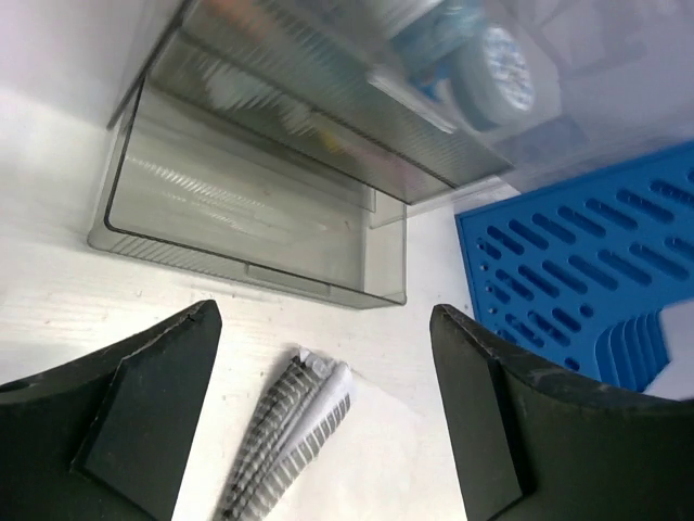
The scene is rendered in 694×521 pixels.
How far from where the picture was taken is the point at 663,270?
0.391m

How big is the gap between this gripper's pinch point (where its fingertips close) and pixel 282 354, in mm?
201

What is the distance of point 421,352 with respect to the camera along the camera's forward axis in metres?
0.451

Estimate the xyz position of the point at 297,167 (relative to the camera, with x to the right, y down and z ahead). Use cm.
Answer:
(-3.4, -8.0, 35.1)

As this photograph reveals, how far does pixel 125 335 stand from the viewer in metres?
0.265

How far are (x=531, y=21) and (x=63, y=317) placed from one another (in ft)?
1.463

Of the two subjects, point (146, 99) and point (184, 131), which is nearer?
point (146, 99)

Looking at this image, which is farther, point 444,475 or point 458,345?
point 444,475

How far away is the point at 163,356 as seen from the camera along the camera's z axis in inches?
4.10

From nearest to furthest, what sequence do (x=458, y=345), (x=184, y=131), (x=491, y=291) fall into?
(x=458, y=345)
(x=184, y=131)
(x=491, y=291)

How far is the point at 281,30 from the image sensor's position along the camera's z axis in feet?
0.700

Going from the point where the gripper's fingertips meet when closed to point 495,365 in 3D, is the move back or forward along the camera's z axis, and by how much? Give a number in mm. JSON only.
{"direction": "back", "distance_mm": 60}

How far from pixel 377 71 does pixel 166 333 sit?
0.644 ft

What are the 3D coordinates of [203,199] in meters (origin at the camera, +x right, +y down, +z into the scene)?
(-0.102, -0.049, 0.319)

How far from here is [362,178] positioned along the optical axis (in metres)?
0.350

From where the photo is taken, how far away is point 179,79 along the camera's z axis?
0.247m

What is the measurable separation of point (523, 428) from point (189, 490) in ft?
0.863

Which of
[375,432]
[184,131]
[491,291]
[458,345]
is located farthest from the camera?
[491,291]

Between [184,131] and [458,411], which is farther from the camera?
[184,131]

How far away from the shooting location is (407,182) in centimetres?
35.4

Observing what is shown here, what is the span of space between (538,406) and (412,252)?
1.343 ft

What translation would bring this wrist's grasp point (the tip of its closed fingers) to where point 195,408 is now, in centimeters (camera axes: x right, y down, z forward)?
(-3.8, 2.6, -2.2)

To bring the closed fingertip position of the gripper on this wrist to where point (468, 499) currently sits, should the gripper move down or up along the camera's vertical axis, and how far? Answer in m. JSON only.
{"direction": "down", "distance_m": 0.043}

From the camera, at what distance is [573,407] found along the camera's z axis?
0.195 ft

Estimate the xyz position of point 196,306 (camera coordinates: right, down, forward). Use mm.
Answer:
(-46, 13, 136)

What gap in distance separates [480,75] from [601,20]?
0.707ft

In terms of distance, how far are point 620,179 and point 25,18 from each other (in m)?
0.498
